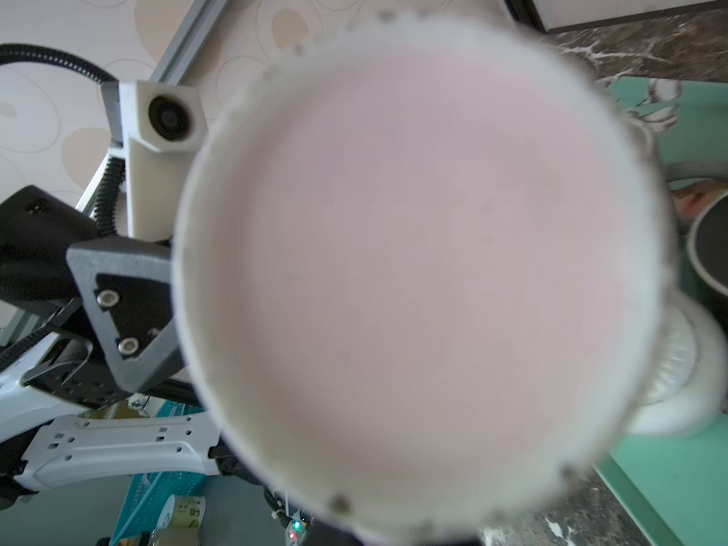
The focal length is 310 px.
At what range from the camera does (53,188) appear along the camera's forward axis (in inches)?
20.41

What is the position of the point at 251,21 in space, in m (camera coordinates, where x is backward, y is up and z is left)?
(-0.482, 0.359, 0.168)

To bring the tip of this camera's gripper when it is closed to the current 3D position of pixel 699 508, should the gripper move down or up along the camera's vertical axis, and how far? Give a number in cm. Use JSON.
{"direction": "down", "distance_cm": 9.2}

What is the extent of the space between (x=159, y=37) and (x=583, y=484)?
0.71 m

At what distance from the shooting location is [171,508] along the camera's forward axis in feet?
2.31

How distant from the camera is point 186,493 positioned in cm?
75.5

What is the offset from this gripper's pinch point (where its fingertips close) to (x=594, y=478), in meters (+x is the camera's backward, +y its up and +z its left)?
(-0.129, -0.102, -0.173)

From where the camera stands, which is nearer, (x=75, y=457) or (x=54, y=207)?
(x=54, y=207)

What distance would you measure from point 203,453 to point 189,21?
0.54 m

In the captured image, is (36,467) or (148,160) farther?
(36,467)

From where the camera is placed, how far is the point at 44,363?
0.26 metres

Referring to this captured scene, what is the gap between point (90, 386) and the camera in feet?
0.84

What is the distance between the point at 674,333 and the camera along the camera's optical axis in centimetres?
15.6

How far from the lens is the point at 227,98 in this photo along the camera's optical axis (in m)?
0.52

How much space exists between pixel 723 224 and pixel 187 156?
1.012 ft

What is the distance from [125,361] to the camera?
146 mm

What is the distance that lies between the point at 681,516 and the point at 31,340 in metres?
0.46

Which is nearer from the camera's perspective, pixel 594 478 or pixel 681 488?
pixel 681 488

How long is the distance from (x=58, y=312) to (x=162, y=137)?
5.40 inches

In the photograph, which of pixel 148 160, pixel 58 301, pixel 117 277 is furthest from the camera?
pixel 58 301

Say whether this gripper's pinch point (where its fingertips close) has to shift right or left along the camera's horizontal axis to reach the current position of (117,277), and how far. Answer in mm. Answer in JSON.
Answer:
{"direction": "left", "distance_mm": 115}

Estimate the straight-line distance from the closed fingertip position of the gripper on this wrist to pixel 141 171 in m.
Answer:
0.18

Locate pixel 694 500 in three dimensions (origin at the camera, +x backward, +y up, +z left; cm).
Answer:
(-17.8, -13.9, -21.5)

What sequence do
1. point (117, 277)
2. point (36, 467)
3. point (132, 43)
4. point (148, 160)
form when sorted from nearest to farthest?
1. point (117, 277)
2. point (148, 160)
3. point (36, 467)
4. point (132, 43)

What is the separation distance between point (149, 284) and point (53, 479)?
371mm

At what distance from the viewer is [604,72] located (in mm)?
383

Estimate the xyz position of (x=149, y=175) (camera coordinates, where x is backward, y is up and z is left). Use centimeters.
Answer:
(-17.6, 4.9, 11.3)
